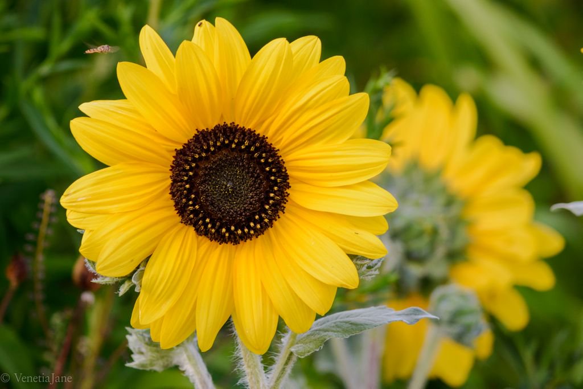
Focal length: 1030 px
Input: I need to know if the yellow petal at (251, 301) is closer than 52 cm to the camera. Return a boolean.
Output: true
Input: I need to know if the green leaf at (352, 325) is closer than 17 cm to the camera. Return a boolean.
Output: false
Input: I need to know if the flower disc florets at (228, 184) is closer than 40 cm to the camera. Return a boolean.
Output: true
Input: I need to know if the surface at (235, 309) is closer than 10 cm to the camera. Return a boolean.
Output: false
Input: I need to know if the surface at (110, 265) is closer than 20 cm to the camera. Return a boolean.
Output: false
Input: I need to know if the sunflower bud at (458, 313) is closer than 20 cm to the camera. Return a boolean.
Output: false
